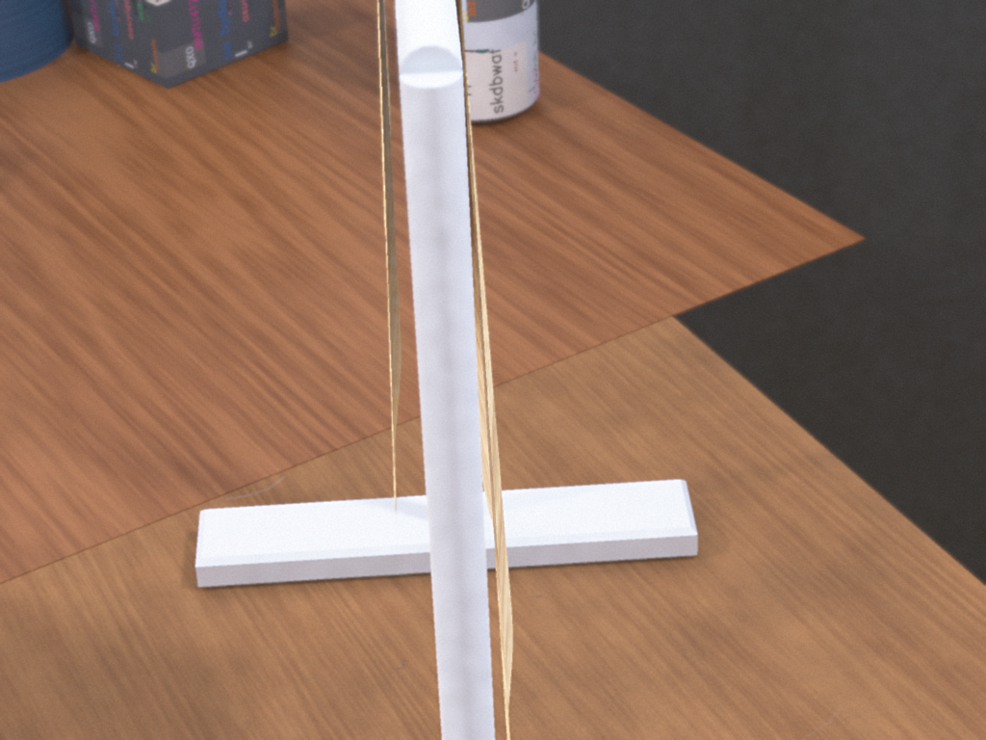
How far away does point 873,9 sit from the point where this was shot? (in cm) 130.5 centimetres.
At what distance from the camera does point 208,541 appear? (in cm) 73.7 centimetres.
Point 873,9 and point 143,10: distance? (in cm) 46.2 centimetres.
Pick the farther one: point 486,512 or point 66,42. Point 66,42.
